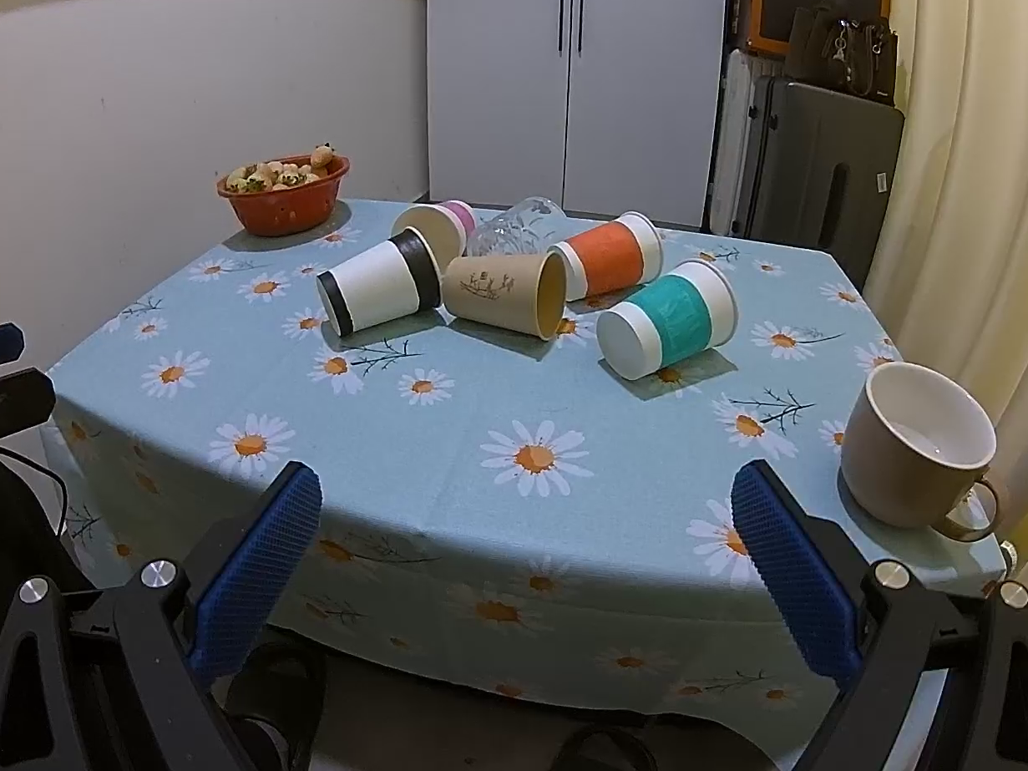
**With fake shallow focus locked on the nearest part of the scene, which of the black-banded white cup at [387, 282] or the beige mug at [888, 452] would look crisper?**
the beige mug

**To bring the beige mug horizontally closer to the teal-sleeved cup at [679, 317], is moving it rightward in the image the wrong way?**
yes

**If the teal-sleeved cup at [679, 317] and the beige mug traded places in a tray, with the beige mug moving to where the teal-sleeved cup at [679, 317] is, which way in the image would the beige mug move, left or right?**
left

**If a depth image from this camera shows near things brighter, would the beige mug appear brighter than the teal-sleeved cup at [679, 317]?**
yes

**Were the red bowl at [289, 210] exchanged with an item placed at the very middle of the picture, in which direction, right or left, would the item be carried?**
left

